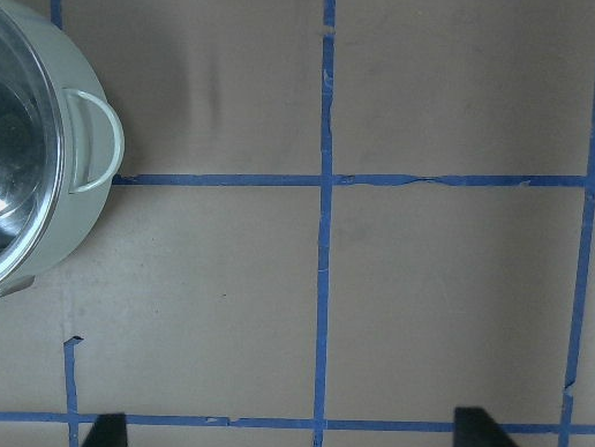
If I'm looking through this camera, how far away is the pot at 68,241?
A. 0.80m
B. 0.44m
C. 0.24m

B. 0.44m

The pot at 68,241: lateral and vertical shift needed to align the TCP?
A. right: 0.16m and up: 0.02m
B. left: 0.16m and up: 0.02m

B. left: 0.16m and up: 0.02m

